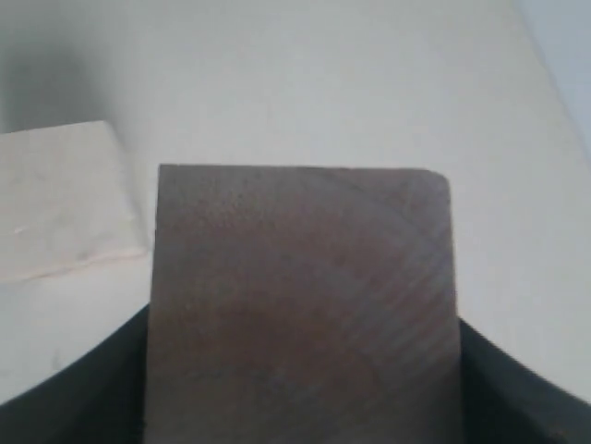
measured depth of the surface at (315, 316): 8.3 centimetres
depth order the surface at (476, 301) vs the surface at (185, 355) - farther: the surface at (476, 301)
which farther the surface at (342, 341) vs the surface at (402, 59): the surface at (402, 59)
